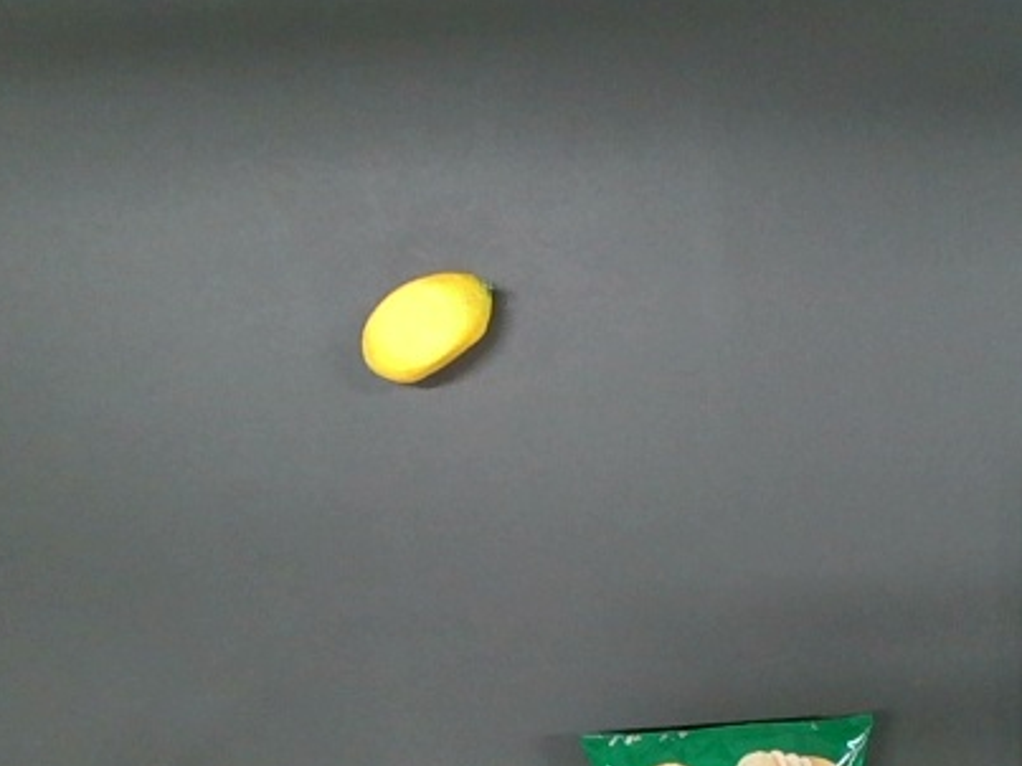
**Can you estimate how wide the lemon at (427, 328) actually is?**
52 mm

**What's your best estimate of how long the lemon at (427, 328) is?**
83 mm

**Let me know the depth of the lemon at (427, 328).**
552 mm

